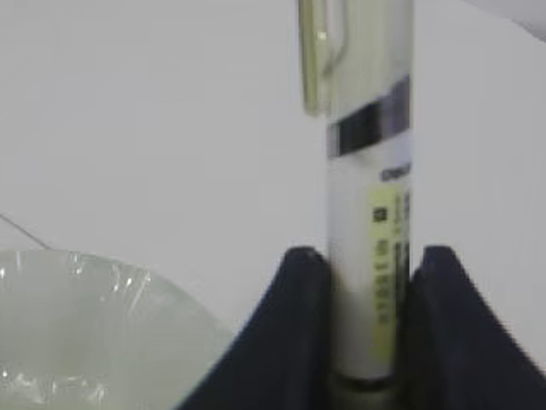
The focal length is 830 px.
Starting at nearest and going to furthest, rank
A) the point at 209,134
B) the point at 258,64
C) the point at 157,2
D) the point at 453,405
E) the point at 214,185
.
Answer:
1. the point at 453,405
2. the point at 214,185
3. the point at 209,134
4. the point at 258,64
5. the point at 157,2

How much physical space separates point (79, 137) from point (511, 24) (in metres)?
0.508

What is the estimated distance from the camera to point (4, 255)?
45.4cm

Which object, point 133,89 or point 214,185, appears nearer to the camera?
point 214,185

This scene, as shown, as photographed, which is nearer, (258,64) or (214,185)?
(214,185)

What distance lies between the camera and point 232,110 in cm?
69.2

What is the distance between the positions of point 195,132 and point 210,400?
585 mm

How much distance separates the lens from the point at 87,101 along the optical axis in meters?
0.678

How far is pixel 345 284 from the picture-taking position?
0.113 m

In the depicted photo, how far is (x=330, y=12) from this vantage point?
102 mm

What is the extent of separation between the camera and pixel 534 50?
2.812ft

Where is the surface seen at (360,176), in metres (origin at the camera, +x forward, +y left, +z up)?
(0.108, -0.011, 0.004)

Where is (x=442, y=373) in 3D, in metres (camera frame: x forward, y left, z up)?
(0.086, -0.017, -0.017)

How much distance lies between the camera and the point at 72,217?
568 mm

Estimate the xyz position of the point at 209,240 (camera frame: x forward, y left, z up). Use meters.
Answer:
(0.563, 0.041, -0.022)

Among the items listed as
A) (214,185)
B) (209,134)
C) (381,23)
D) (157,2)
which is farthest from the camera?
(157,2)

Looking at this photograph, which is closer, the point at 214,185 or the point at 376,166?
the point at 376,166

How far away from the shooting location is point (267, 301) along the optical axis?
0.102 m

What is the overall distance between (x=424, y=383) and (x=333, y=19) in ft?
0.146

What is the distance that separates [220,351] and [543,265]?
261mm

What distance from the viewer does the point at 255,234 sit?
1.877 ft

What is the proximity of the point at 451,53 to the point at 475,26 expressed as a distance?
84mm

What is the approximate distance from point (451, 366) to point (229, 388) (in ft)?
0.073
